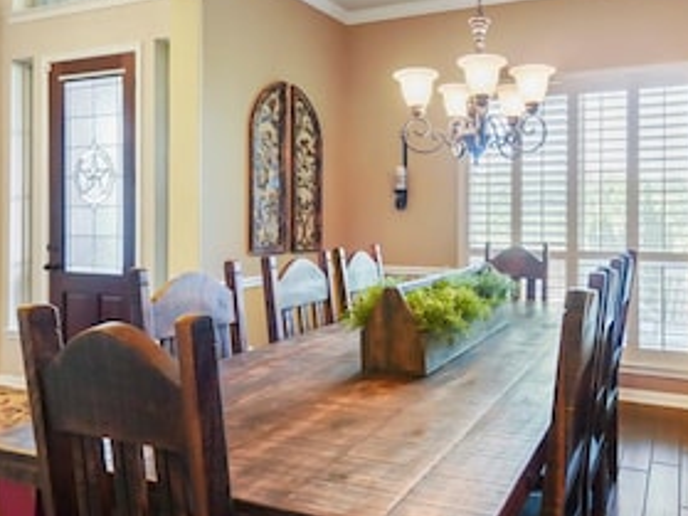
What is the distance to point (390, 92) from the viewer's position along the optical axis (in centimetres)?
436

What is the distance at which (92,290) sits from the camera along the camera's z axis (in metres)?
4.37

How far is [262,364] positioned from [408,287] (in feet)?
1.82

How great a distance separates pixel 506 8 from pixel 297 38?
5.09 feet

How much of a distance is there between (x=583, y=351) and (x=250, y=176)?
3.01m

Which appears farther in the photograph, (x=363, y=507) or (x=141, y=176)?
(x=141, y=176)

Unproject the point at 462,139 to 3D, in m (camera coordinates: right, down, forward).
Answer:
(0.57, -0.55, 2.45)

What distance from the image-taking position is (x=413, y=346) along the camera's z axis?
5.93 feet

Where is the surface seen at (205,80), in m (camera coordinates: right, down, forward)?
(-0.73, -1.06, 3.49)

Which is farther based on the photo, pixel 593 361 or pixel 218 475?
pixel 593 361

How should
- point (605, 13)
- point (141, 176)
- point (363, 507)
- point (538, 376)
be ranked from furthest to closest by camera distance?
1. point (141, 176)
2. point (605, 13)
3. point (538, 376)
4. point (363, 507)

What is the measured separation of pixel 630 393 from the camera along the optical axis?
3449 mm

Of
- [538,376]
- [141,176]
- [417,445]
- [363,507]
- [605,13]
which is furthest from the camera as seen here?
[141,176]

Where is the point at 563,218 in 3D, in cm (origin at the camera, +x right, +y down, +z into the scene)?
(159, -28, 363)

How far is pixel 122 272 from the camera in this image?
13.8 feet

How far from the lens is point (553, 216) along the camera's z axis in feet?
12.0

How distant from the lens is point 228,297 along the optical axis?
2298 mm

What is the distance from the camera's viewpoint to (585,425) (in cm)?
137

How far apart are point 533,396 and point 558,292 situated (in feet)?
7.49

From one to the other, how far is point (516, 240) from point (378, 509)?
10.3ft

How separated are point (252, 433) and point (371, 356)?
21.8 inches

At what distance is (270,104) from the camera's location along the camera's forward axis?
392cm

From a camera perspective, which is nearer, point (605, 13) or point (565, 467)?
point (565, 467)
